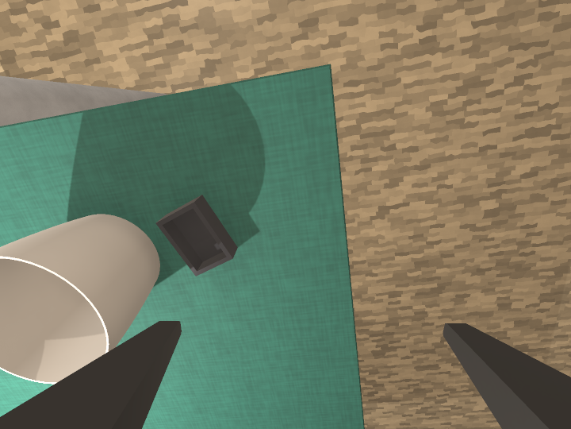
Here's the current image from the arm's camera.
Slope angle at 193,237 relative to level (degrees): 0
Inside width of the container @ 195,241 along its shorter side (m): 0.048
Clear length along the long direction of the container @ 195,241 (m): 0.076
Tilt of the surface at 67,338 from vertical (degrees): 4
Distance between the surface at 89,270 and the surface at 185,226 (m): 0.121
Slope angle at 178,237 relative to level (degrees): 89
